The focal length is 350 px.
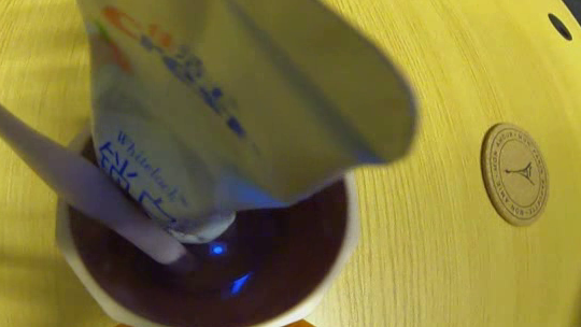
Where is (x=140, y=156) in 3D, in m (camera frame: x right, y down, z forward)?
(-0.031, -0.001, 0.067)

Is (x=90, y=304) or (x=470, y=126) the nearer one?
(x=90, y=304)

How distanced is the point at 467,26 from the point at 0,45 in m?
0.339

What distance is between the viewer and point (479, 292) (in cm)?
18.6

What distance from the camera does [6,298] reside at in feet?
0.350

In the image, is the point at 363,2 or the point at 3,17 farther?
the point at 363,2

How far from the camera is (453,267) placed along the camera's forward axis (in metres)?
0.188

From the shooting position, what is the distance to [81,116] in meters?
0.141

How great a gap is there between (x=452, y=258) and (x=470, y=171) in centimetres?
6.3

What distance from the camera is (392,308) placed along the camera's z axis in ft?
0.562

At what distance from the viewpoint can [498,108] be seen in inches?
8.77

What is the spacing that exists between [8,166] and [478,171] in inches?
10.69

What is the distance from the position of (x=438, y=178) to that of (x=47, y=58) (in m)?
0.237

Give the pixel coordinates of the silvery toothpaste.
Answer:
[221, 67]

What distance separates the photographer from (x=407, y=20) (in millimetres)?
221

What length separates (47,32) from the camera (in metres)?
0.147

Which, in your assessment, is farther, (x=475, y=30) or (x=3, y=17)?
(x=475, y=30)

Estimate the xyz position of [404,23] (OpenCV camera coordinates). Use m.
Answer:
(0.086, -0.110, 0.219)
